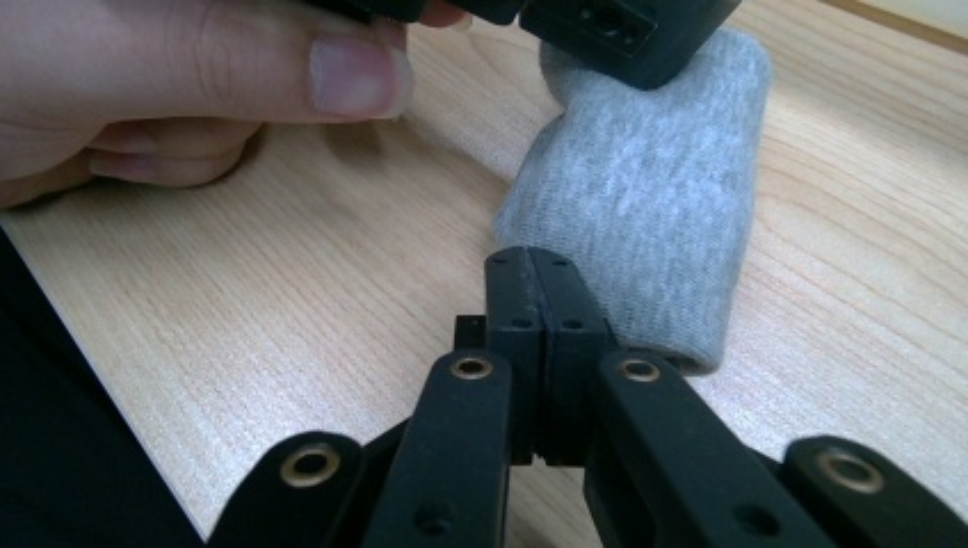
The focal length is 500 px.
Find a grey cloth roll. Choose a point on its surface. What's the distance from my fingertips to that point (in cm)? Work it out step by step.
Where the fingertips would meet: at (522, 311), depth: about 11.2 cm
Grey cloth roll: at (647, 215), depth: about 9.4 cm
Ahead = object depth - fingertip depth = 9.4 - 11.2 = -1.8 cm
Right of the fingertips: about 2.3 cm
Down from the fingertips: about -2.0 cm
Straight-line distance = sqrt(ahead^2 + right^2 + down^2) = sqrt((-1.8)^2 + 2.3^2 + (-2.0)^2) = 3.5 cm
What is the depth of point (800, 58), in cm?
14.3
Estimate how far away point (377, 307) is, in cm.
11.7
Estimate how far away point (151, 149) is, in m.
0.119
